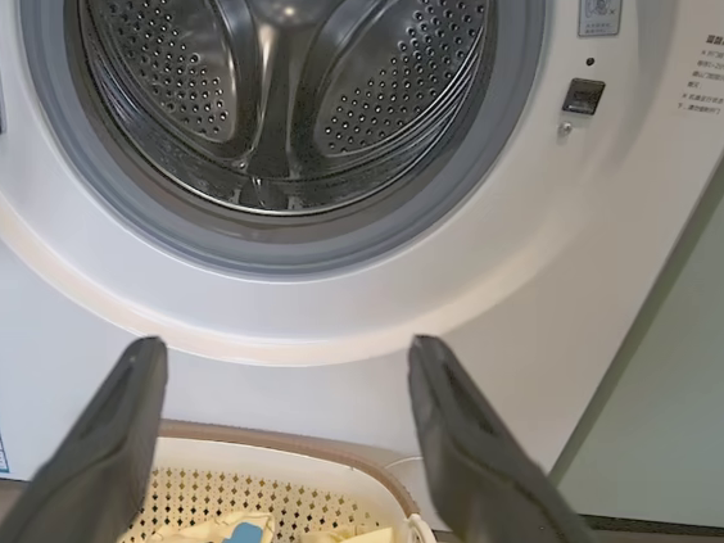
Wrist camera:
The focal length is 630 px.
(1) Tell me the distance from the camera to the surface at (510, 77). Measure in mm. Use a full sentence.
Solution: The surface at (510, 77) appears at a camera distance of 412 mm.
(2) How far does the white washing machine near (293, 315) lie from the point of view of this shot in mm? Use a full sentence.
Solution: In camera coordinates, the white washing machine near (293, 315) has a depth of 517 mm.
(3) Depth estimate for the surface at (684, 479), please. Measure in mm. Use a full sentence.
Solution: The surface at (684, 479) appears at a camera distance of 628 mm.
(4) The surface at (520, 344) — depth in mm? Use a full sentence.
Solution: The camera's distance to the surface at (520, 344) comes out to 520 mm.
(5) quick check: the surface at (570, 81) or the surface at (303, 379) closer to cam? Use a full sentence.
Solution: Between the surface at (570, 81) and the surface at (303, 379), the one closer to the camera is the surface at (570, 81).
